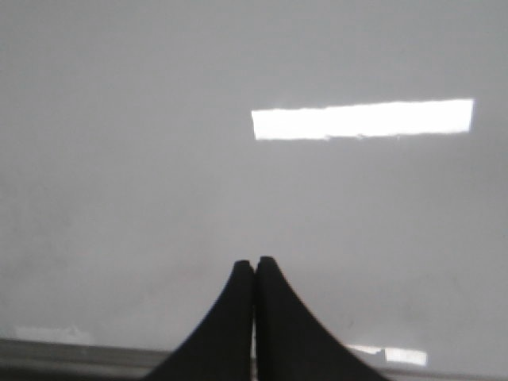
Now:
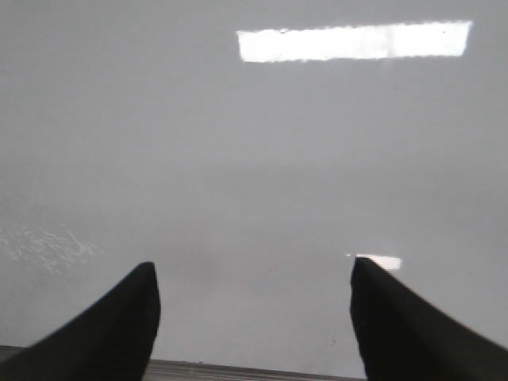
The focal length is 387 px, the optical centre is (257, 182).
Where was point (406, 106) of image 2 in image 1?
[417, 67]
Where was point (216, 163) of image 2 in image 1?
[223, 128]
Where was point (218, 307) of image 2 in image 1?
[220, 277]
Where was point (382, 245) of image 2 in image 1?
[402, 204]
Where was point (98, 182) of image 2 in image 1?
[102, 150]
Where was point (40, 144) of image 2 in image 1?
[49, 118]
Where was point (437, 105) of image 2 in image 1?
[449, 65]
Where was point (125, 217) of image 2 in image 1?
[126, 184]
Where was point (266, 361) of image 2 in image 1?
hidden
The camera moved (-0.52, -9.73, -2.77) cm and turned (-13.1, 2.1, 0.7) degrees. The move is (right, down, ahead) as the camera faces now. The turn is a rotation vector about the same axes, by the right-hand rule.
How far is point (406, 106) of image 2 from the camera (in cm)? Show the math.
Same point in image 1: (417, 67)
Lens distortion: small
Corrected for the turn = (417, 67) rotated by (13.1, -2.1, -0.7) degrees = (414, -38)
Disparity in y = -38 - 106 = -144 px
Pixels from centre = -38 - 182 = -220 px
Depth = (focal length · move down - pixels from centre · move ahead) / disparity = (387 · (-9.73) - (-220) · (-2.77)) / (-144) = (-3765.51 - 609.4) / (-144) = -4374.91 / (-144) = 30.4 cm
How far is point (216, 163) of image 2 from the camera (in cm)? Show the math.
Same point in image 1: (223, 128)
Lens distortion: small
Corrected for the turn = (223, 128) rotated by (13.1, -2.1, -0.7) degrees = (205, 33)
Disparity in y = 33 - 163 = -130 px
Pixels from centre = 33 - 182 = -149 px
Depth = (focal length · move down - pixels from centre · move ahead) / disparity = (387 · (-9.73) - (-149) · (-2.77)) / (-130) = (-3765.51 - 412.73) / (-130) = -4178.24 / (-130) = 32.1 cm
